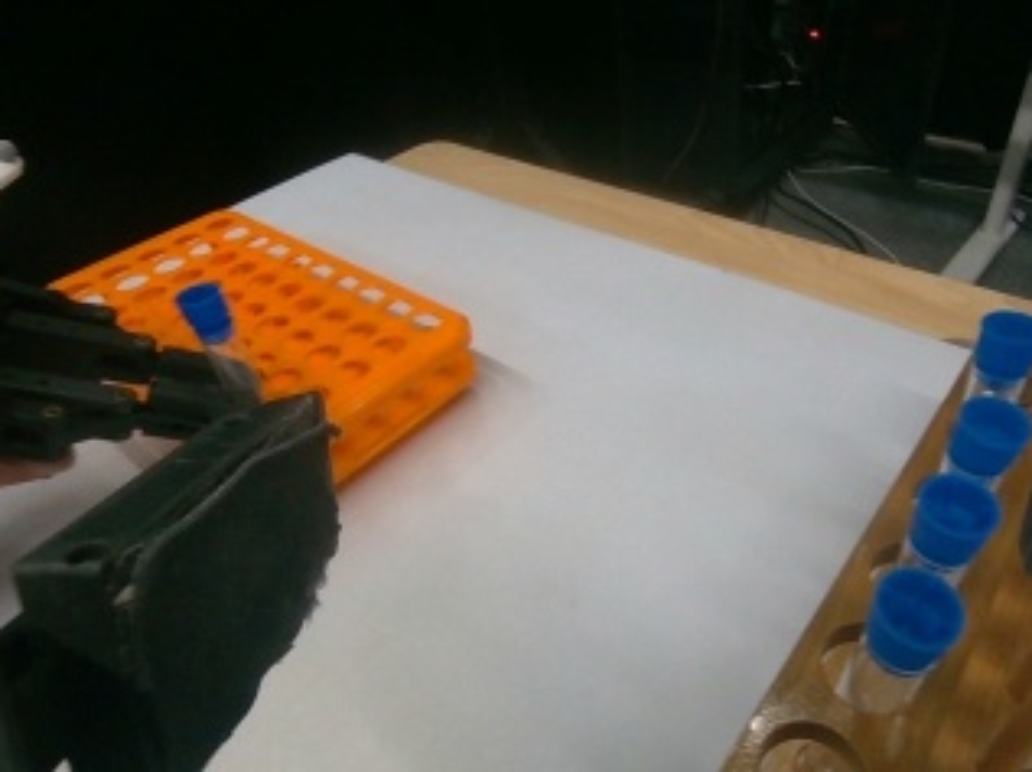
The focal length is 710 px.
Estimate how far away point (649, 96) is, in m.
1.553
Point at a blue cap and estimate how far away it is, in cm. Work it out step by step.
Location: (913, 627)
Edge pixels: (903, 673), (927, 575)
Span in the image = √((927 - 903)² + (673 - 575)²) = 101 px
Real span ≈ 1.9 cm
Depth = focal length · real span / span in the image = 710 · 1.9 / 101 = 13.4 cm
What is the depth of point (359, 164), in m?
0.637
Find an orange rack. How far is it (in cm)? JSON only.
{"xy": [353, 340], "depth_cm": 34.6}
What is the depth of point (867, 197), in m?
1.847
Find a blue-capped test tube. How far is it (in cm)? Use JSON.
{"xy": [1010, 340], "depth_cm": 19.3}
